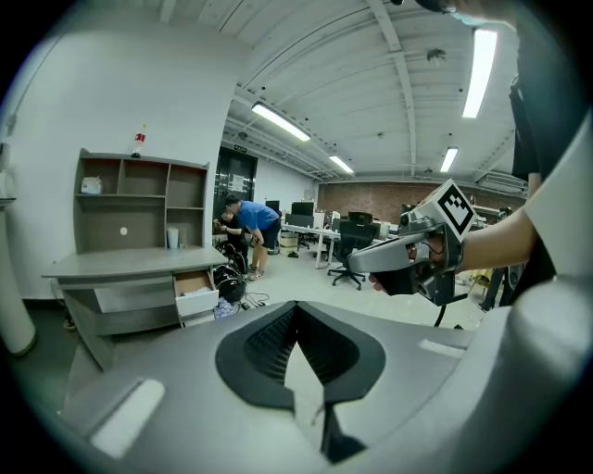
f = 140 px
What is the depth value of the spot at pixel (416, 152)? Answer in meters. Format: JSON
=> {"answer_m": 2.48}
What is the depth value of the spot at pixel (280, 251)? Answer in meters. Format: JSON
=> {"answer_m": 3.53}
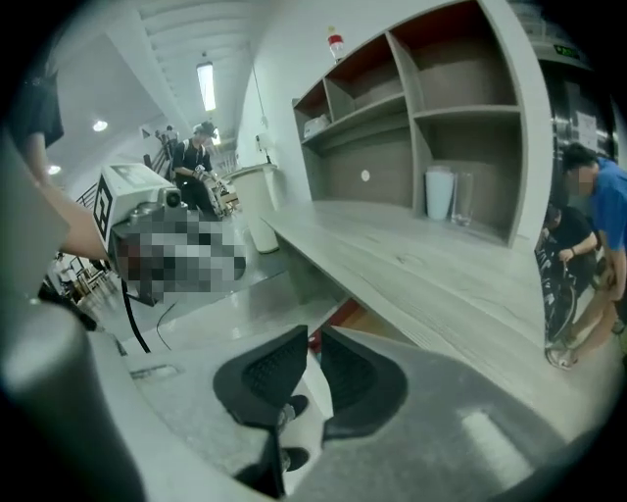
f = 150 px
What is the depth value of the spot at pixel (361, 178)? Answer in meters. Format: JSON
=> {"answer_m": 0.63}
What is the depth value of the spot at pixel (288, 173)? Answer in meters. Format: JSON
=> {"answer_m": 1.27}
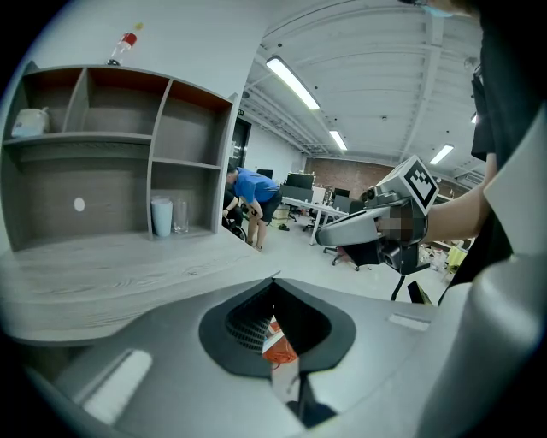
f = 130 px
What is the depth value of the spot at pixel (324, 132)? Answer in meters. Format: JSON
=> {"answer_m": 3.38}
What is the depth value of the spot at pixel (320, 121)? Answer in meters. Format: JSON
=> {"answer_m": 2.60}
